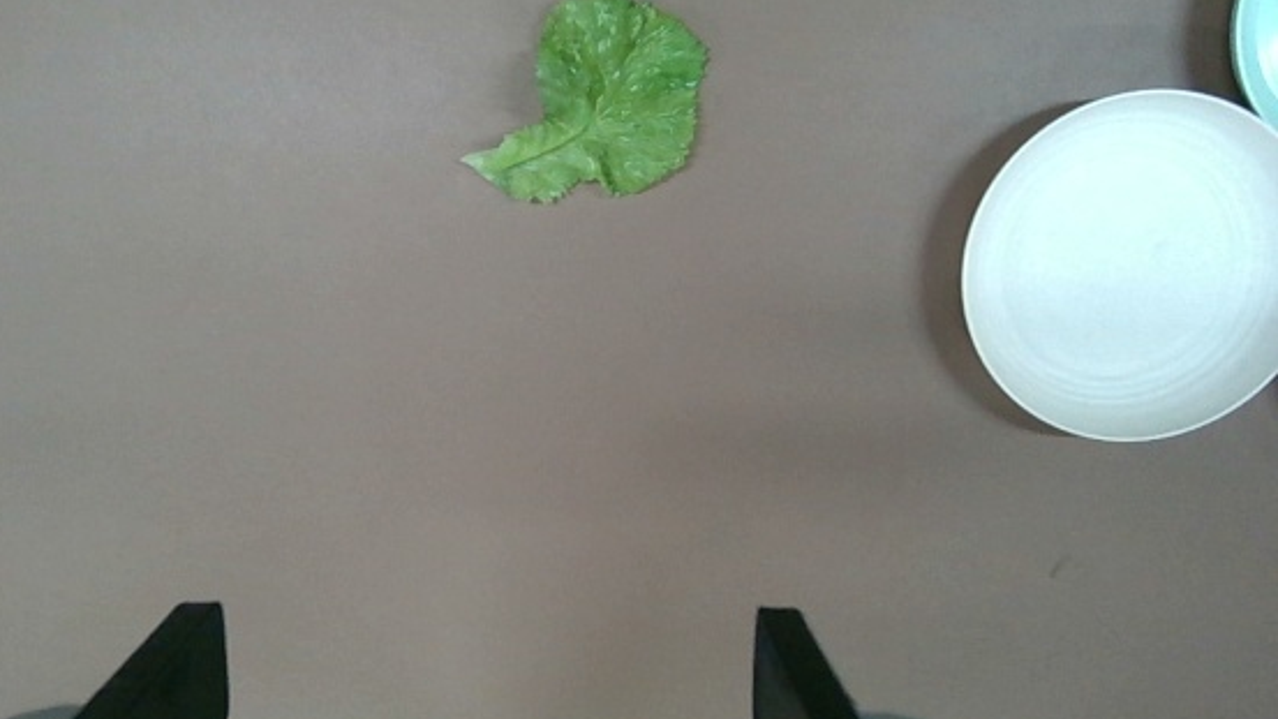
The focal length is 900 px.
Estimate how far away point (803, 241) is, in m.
0.607
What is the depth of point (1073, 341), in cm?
59.0
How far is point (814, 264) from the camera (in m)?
0.609
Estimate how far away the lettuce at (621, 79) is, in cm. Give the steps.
True span ≈ 14.3 cm
Opposite edges: (549, 202), (660, 13)
Span in the image = sqrt((660 - 549)^2 + (202 - 13)^2) = 219 px
Distance = focal length * true span / span in the image = 900 * 14.3 / 219 = 58.8 cm
